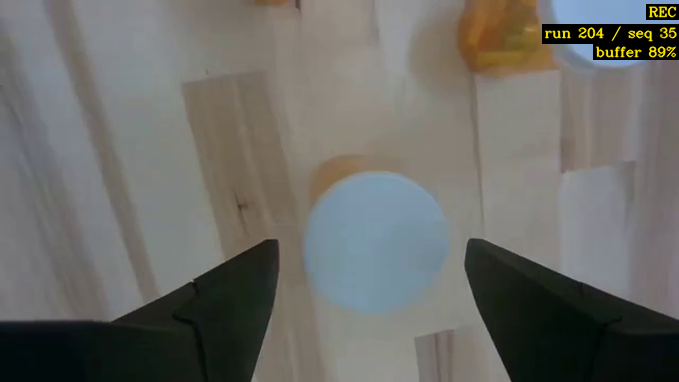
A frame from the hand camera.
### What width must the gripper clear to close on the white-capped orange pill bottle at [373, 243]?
4.4 centimetres.

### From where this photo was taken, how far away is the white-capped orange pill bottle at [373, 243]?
10.3 centimetres.

